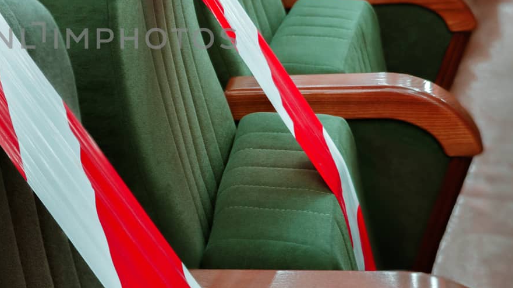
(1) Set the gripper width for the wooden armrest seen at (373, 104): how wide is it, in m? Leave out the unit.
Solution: 0.069
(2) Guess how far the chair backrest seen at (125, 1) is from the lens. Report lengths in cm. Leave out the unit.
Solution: 151.3
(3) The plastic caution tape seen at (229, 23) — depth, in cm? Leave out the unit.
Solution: 170.2
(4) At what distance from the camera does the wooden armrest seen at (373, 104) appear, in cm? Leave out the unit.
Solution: 193.1
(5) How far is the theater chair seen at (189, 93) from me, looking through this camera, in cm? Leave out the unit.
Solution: 172.9
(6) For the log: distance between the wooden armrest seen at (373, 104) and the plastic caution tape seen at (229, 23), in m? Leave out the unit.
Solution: 0.348
